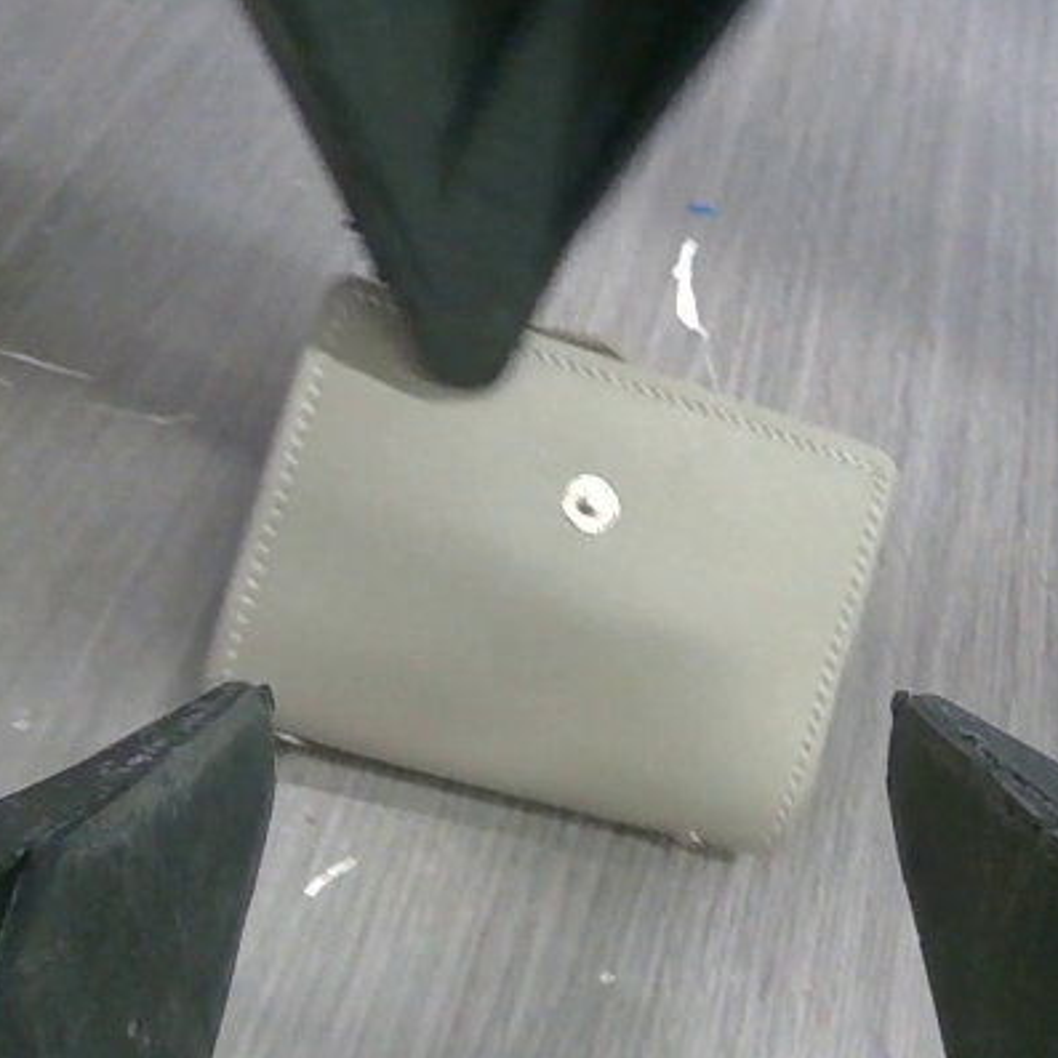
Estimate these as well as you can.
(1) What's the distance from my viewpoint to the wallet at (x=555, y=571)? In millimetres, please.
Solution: The wallet at (x=555, y=571) sits about 188mm away.
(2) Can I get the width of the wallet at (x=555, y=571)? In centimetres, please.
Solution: 10.2cm or so.
